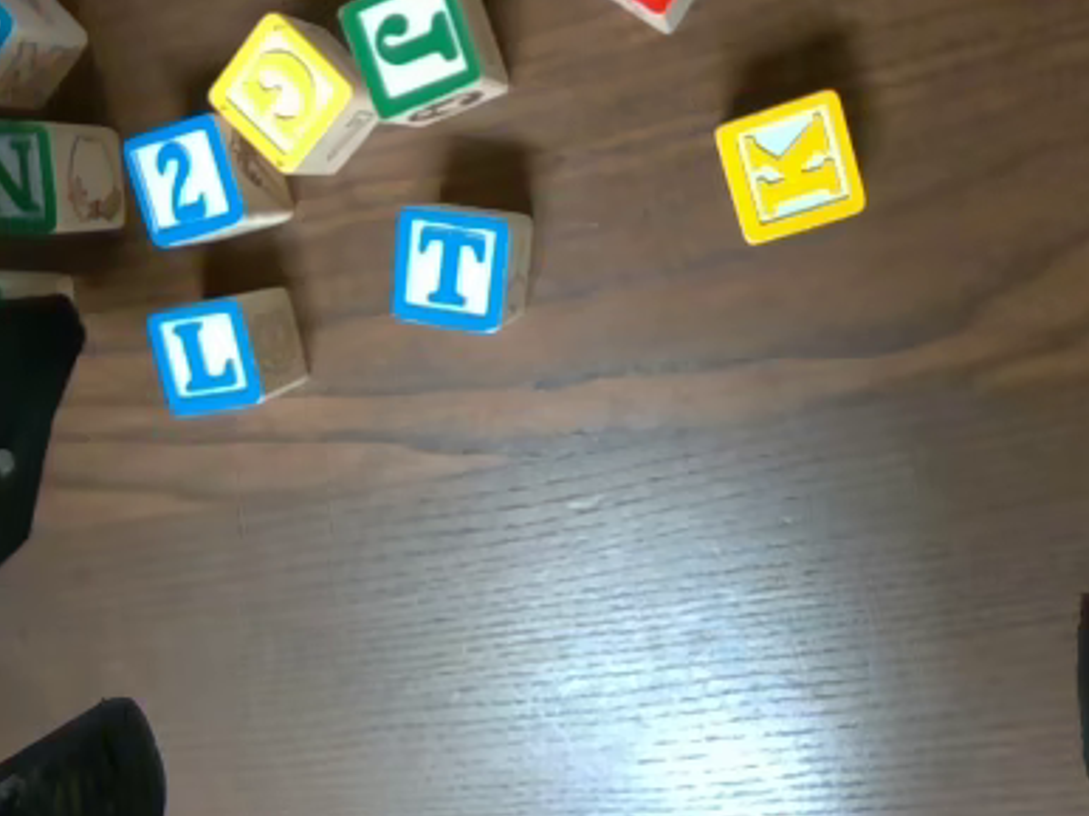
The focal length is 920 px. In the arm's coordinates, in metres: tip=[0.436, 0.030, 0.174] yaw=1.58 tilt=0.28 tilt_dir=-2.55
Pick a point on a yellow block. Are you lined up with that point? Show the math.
Yellow block: at (280, 94)
Going straight down, the gripper lands at: (688, 408)
Error right in the picture ~ -0.107 m
Error up in the picture ~ 0.087 m
Picture right, in the arm's axes = (cos(yaw), sin(yaw)) = (cos(1.58), sin(1.58)) = (-0.009, 1.000)
Picture up, in the arm's axes = (-sin(yaw), cos(yaw)) = (-1.000, -0.009)
Move = error right * picture right + error up * picture up = -0.107 * (-0.009, 1.000) + 0.087 * (-1.000, -0.009) = (-0.086, -0.108) m
Target = tip + move = (0.436, 0.030) + (-0.086, -0.108) = (0.350, -0.078) m
Length of the move = sqrt((-0.086)**2 + (-0.108)**2) = 0.138 m
Lined up (within 0.02 m)? 0.138 >= 0.02, so no
